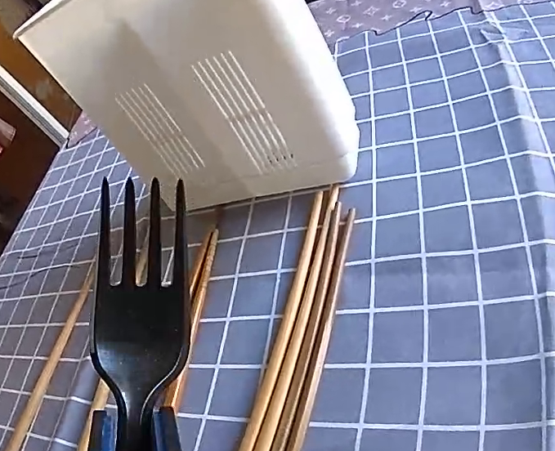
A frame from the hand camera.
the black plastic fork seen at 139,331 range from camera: 12.2 cm
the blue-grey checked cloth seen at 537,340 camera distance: 18.7 cm
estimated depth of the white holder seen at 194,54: 22.5 cm
